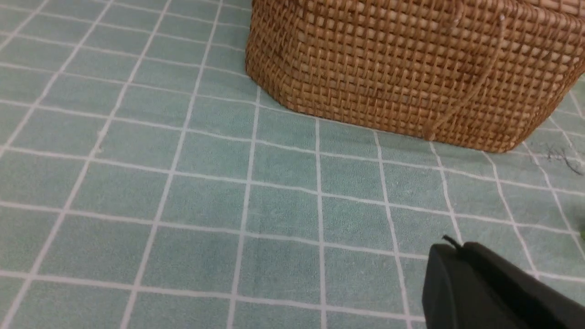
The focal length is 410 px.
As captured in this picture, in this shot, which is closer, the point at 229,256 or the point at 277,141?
the point at 229,256

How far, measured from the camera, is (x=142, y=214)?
235 mm

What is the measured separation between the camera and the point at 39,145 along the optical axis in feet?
0.833

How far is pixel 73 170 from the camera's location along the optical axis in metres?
0.246

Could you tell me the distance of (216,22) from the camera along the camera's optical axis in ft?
1.353

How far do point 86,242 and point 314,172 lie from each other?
0.149 m

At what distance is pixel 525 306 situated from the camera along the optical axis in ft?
0.283

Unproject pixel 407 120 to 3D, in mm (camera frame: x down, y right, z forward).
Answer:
(-38, 87, 323)

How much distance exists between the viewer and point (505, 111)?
297 mm

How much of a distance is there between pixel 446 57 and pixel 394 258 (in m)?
0.138

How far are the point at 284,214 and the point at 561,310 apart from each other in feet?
0.614

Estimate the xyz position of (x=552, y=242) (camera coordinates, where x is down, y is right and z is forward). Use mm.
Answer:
(53, 186, 300)

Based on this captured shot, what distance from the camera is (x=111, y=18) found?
378 mm

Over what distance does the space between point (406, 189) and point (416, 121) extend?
2.22 inches

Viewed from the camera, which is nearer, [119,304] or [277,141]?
[119,304]

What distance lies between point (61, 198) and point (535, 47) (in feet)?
0.973

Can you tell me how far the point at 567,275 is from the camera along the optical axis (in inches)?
10.93

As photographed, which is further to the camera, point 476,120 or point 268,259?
point 476,120

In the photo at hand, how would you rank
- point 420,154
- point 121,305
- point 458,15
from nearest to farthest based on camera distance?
point 121,305 → point 458,15 → point 420,154

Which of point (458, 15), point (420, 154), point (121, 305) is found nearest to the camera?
point (121, 305)

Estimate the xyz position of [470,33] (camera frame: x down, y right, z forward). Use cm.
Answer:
(-8.7, 11.1, 26.4)

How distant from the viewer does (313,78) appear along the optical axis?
1.007 feet

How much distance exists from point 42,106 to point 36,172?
6.2 cm
